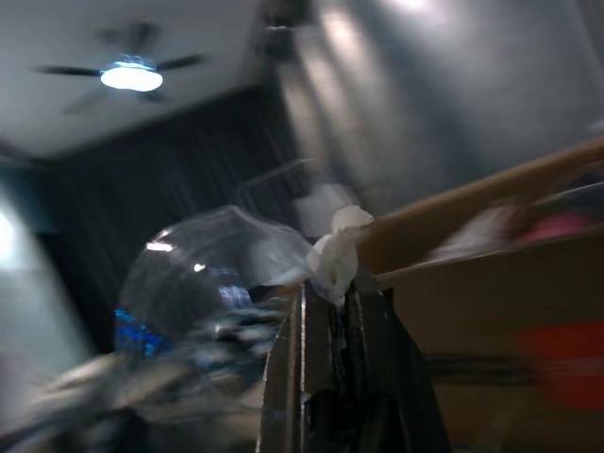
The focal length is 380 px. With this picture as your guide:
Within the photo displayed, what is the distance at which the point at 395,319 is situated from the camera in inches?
3.21

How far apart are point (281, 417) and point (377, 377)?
0.019 metres

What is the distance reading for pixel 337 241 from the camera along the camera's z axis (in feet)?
0.306

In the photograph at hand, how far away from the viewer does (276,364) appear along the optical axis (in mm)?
75

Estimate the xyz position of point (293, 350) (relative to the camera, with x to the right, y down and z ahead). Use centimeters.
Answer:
(-0.2, 2.6, 7.6)

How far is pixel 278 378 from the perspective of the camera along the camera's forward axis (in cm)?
7.2

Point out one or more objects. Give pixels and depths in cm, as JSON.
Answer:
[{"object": "crumpled white scrap", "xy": [340, 249], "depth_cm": 9.3}]

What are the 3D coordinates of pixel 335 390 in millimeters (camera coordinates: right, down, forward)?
(6, 31, 70)

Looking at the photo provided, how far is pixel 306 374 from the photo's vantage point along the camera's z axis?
7.1 cm

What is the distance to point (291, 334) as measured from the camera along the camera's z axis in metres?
0.079

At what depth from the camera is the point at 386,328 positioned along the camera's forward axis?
0.256ft

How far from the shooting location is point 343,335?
0.079m
